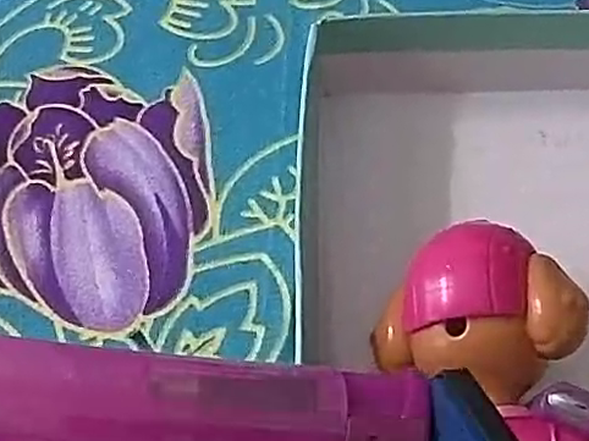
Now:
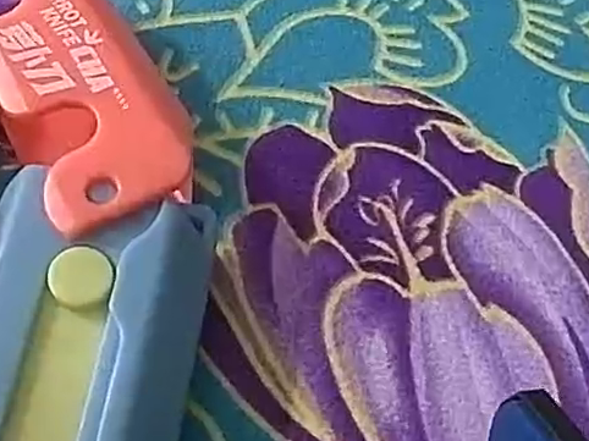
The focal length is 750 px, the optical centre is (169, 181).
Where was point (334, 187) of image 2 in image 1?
[21, 134]
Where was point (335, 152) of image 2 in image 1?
[26, 113]
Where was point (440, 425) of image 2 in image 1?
[63, 261]
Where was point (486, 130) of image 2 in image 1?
[128, 84]
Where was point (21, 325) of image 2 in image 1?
out of view
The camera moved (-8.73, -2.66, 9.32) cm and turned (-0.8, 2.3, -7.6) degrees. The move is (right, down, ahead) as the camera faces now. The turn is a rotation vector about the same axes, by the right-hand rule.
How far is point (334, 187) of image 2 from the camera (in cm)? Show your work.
Match in image 1: (21, 134)
Lens distortion: small
Without the rotation = (21, 134) rotated by (0.8, -2.3, 7.6) degrees = (-2, 102)
Parallax in x = -2 - 334 = -336 px
Pixels from centre = -2 - 169 = -171 px
Depth = (focal length · move right - pixels from centre · move ahead) / parallax = (750 · (-8.73) - (-171) · 9.32) / (-336) = (-6547.5 - (-1593.72)) / (-336) = -4953.78 / (-336) = 14.7 cm
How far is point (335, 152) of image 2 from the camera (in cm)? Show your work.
Match in image 1: (26, 113)
Lens distortion: small
Without the rotation = (26, 113) rotated by (0.8, -2.3, 7.6) degrees = (5, 81)
Parallax in x = 5 - 335 = -330 px
Pixels from centre = 5 - 169 = -164 px
Depth = (focal length · move right - pixels from centre · move ahead) / parallax = (750 · (-8.73) - (-164) · 9.32) / (-330) = (-6547.5 - (-1528.48)) / (-330) = -5019.02 / (-330) = 15.2 cm
